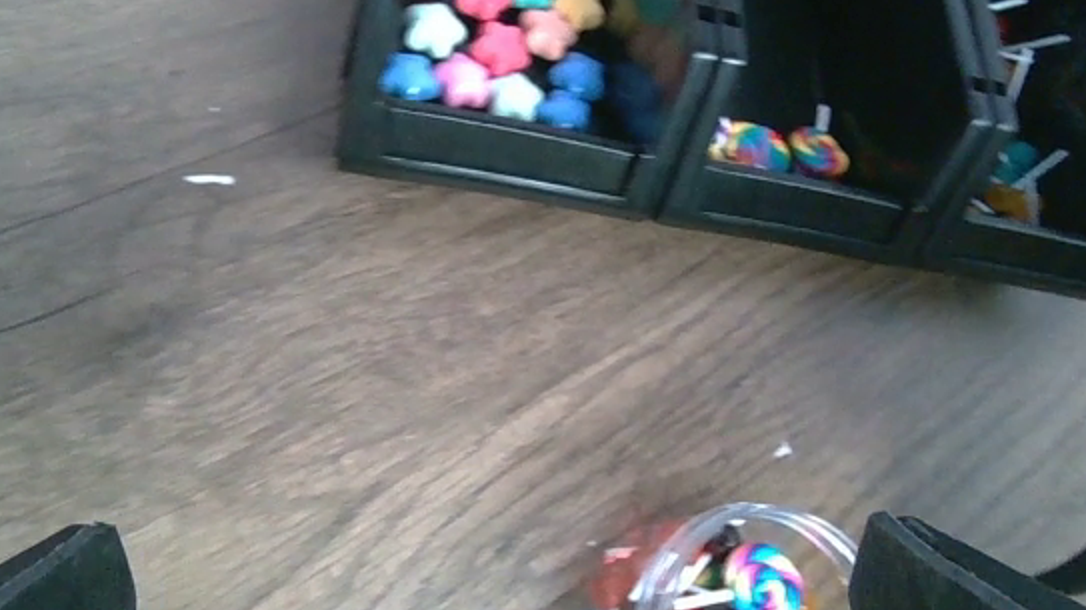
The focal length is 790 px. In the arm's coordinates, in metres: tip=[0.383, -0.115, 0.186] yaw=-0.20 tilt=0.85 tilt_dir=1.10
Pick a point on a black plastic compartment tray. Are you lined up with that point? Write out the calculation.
Black plastic compartment tray: pixel (971, 245)
Spot straight below the gripper: (338, 581)
Offset right in the picture ≈ 0.254 m
Offset up in the picture ≈ 0.131 m
Picture right, in the arm's axes = (cos(yaw), sin(yaw)) = (cos(-0.20), sin(-0.20)) = (0.980, -0.199)
Picture up, in the arm's axes = (-sin(yaw), cos(yaw)) = (0.199, 0.980)
Move = offset right × picture right + offset up × picture up = 0.254 × (0.980, -0.199) + 0.131 × (0.199, 0.980) = (0.275, 0.078) m
New position = tip + move = (0.383, -0.115) + (0.275, 0.078) = (0.658, -0.037) m
Length of the move = √(0.275² + 0.078²) = 0.286 m
Lined up (within 0.02 m)? 0.286 ≥ 0.02, so no
